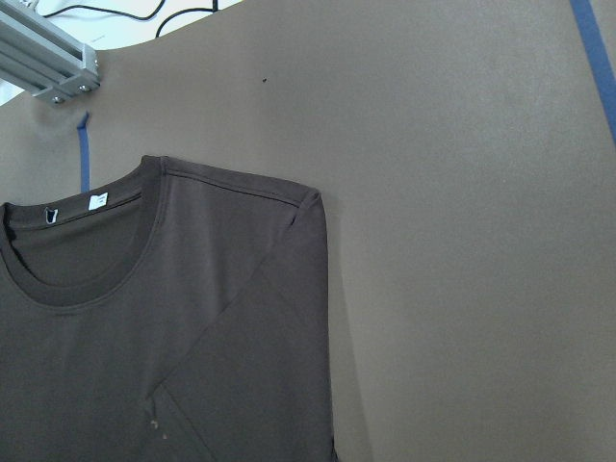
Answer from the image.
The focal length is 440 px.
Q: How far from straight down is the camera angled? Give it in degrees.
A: 24 degrees.
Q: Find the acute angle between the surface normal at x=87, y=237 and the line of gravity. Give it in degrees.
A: 3 degrees.
